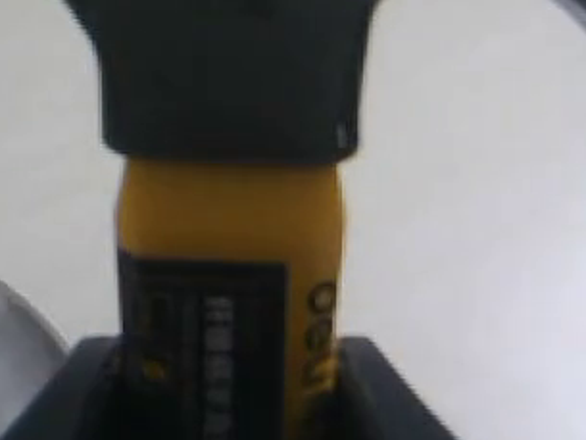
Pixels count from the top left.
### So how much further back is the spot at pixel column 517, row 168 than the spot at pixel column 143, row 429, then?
48.2 cm

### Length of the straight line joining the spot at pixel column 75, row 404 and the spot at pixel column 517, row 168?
51.0 cm

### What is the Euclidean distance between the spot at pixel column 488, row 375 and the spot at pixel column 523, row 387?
1.7 cm

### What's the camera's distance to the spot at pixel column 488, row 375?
47.4 cm

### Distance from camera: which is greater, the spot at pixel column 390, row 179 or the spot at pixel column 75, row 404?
the spot at pixel column 390, row 179

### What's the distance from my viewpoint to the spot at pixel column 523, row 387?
47.5 cm

